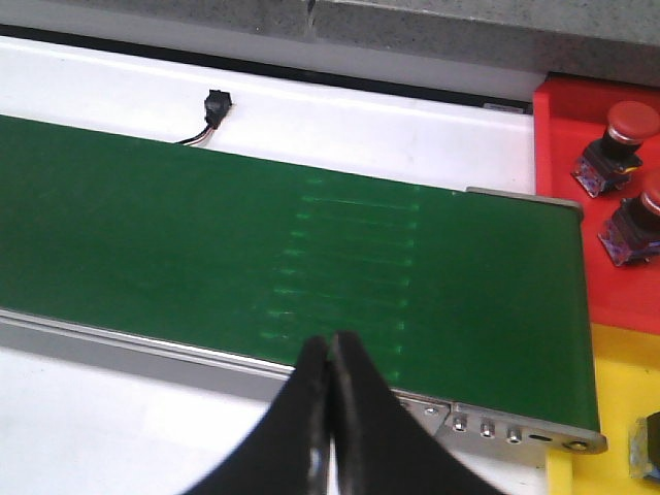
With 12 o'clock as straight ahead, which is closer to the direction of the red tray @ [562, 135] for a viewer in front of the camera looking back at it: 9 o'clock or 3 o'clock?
9 o'clock

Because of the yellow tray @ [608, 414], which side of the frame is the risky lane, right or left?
right

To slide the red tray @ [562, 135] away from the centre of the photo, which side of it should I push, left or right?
left

